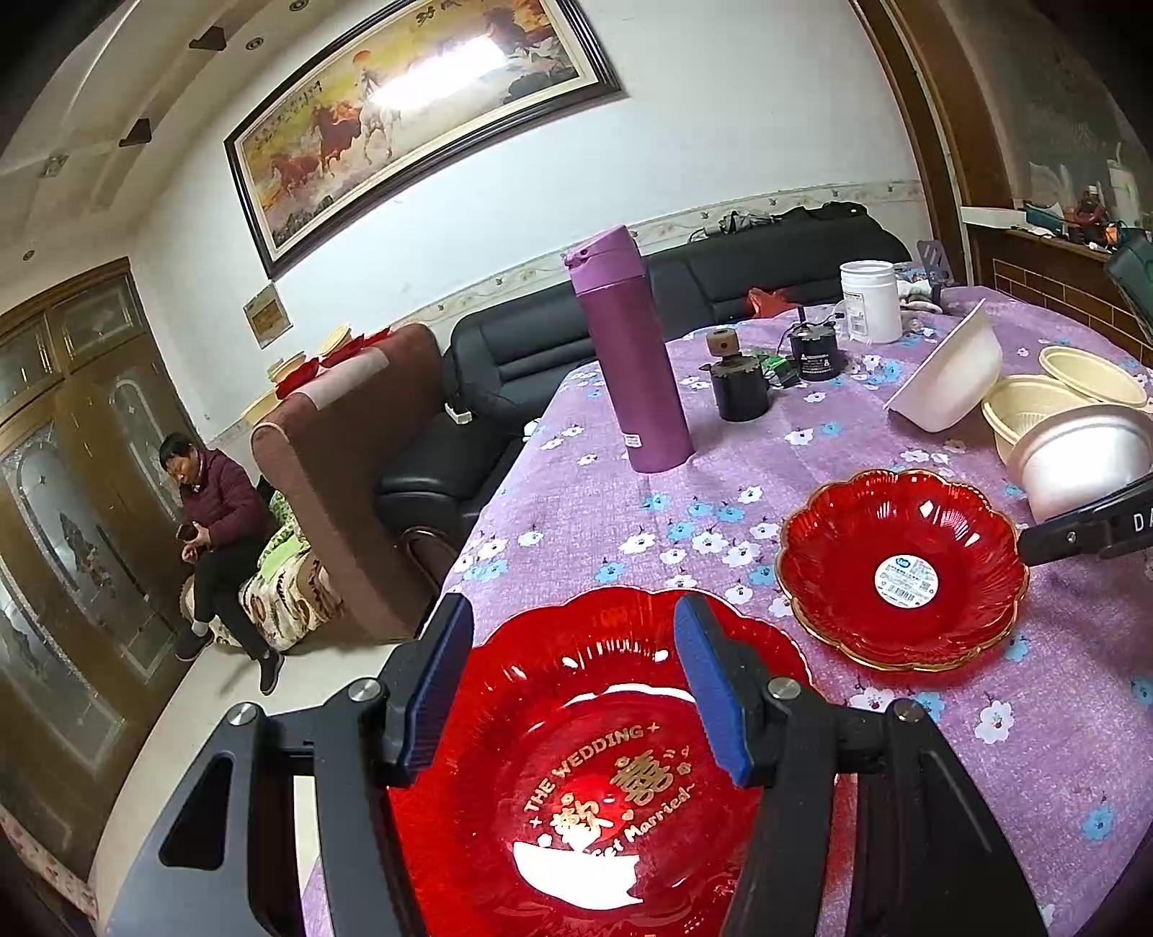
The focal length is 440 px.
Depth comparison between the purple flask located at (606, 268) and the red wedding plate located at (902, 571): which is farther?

the purple flask

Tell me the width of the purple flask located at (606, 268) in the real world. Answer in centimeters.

6.0 cm

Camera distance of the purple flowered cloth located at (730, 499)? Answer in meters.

0.346 m

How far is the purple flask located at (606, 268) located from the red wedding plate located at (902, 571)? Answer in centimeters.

32.0 cm

